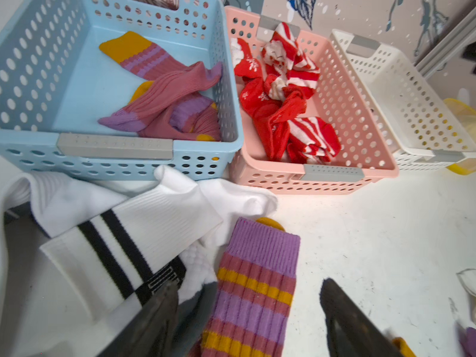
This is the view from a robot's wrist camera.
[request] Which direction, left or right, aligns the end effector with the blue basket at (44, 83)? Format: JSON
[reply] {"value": "left"}
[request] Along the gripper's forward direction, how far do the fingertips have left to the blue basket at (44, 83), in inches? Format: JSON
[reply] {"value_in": 6.9}
